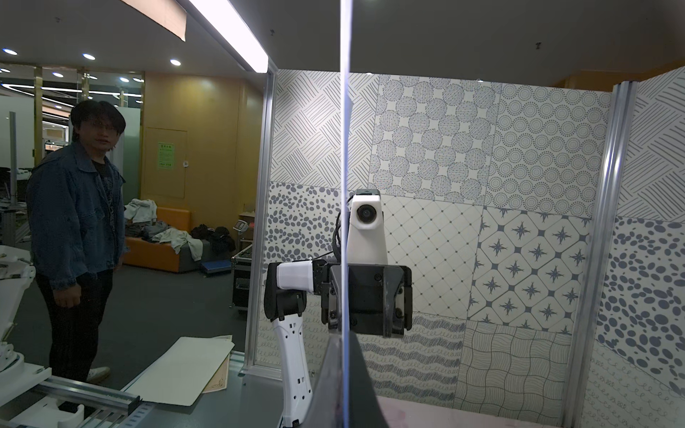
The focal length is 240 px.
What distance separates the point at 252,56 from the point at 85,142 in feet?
3.591

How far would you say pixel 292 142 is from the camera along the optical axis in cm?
75.8

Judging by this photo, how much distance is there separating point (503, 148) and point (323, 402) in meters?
0.832

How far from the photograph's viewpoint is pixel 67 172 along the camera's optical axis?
1.027 m

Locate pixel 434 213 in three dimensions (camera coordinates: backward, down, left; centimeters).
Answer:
(-74.1, -0.4, -27.9)

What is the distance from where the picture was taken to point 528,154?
2.316 ft

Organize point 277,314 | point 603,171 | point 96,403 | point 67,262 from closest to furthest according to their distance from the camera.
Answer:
1. point 277,314
2. point 96,403
3. point 603,171
4. point 67,262

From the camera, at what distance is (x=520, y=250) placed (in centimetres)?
73.3

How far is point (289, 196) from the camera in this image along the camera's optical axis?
2.552 ft

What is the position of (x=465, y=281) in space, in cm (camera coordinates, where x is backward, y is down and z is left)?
(-75.5, 19.4, -37.8)

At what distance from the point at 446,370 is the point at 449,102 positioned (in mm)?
776

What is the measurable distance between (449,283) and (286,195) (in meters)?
0.577

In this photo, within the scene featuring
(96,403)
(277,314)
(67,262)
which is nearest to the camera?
(277,314)

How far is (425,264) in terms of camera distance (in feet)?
2.489

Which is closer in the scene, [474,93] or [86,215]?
[474,93]

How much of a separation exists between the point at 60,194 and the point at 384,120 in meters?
1.376

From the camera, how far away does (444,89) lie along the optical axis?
70.5cm

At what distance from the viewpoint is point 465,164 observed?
0.721 meters

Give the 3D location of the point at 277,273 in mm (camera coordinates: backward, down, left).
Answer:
(-545, 124, 147)

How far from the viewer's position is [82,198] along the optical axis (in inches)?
42.06

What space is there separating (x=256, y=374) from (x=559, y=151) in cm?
111.6

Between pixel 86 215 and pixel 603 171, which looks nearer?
pixel 603 171
